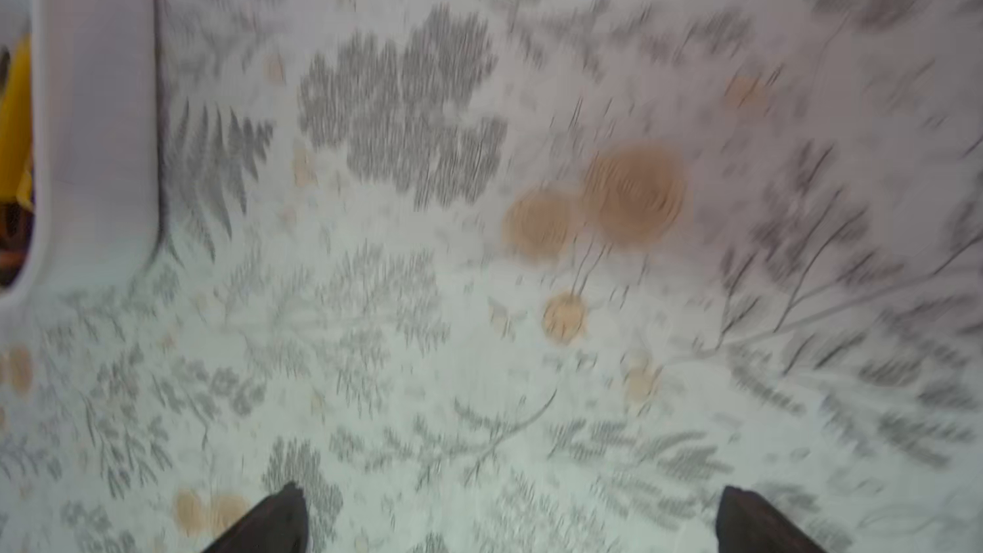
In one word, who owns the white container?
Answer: Unknown
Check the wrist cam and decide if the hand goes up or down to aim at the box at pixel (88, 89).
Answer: Up
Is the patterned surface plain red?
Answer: No, it's whitish with grey leaves.
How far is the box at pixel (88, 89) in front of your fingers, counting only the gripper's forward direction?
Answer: 19.9 cm
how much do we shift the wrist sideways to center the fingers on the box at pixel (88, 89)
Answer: Left: 23.5 cm
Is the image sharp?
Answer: No, it looks soft and somewhat blurry, with dim lighting.
